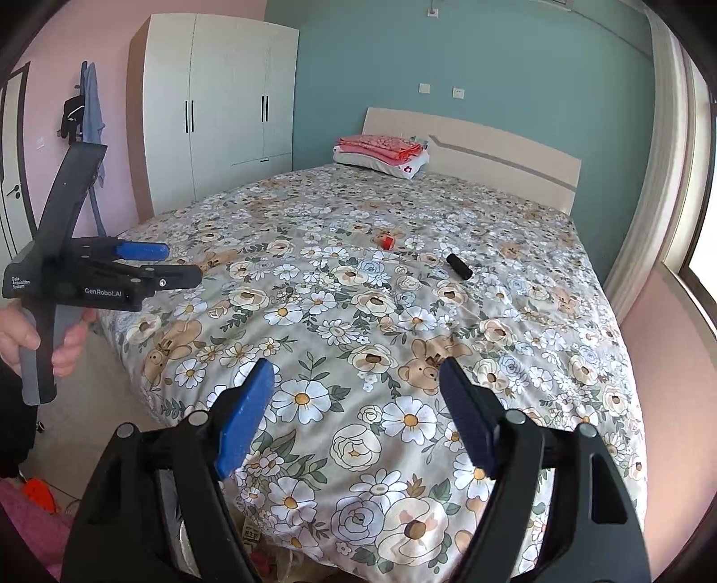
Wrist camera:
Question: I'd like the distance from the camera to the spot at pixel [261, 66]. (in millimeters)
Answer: ~1754 mm

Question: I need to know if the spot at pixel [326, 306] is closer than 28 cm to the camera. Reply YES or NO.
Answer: NO

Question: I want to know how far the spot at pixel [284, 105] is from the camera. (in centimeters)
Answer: ~223 cm

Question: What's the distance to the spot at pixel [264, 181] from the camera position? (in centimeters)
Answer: ~139 cm

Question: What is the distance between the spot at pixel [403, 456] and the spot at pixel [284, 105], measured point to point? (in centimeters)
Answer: ~295 cm

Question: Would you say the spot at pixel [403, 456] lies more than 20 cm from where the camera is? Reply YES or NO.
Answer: YES

